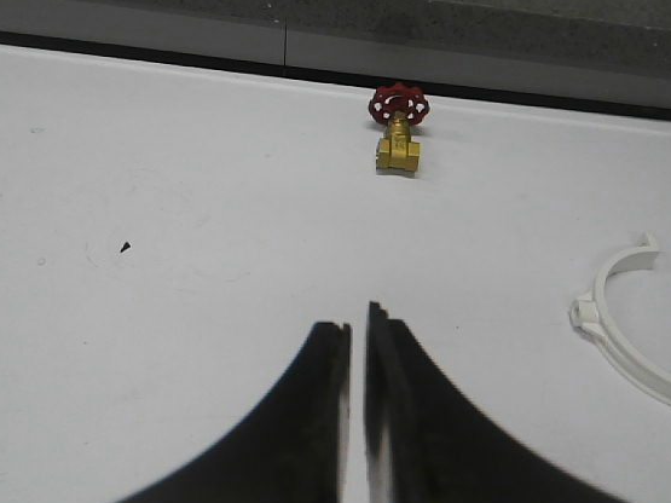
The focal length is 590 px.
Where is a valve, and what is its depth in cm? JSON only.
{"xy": [398, 107], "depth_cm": 50.7}
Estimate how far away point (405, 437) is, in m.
0.078
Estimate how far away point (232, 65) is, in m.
0.574
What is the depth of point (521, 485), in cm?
6.4
